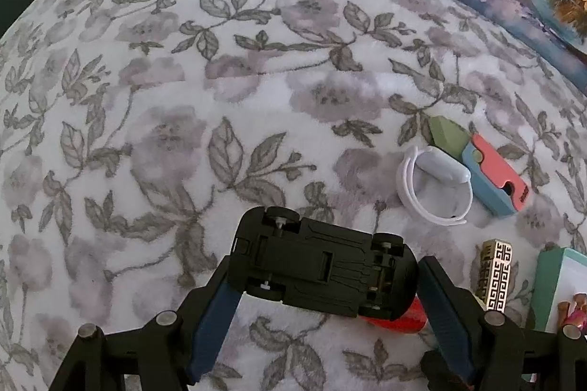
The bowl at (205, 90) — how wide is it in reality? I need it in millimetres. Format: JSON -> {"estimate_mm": null}
